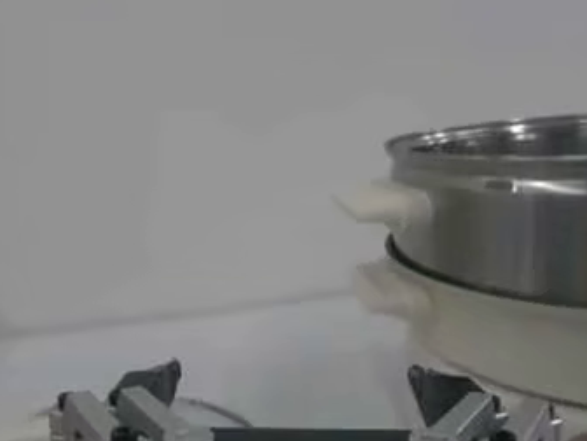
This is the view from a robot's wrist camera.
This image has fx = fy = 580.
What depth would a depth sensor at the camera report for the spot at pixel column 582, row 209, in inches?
11.0
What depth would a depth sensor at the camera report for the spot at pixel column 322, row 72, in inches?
26.5
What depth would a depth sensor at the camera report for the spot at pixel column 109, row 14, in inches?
24.7
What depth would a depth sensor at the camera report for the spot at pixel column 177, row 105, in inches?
26.0
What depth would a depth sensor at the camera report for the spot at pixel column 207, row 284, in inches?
28.3
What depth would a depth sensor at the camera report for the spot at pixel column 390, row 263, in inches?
16.1
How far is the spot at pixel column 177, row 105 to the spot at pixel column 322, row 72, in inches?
6.8
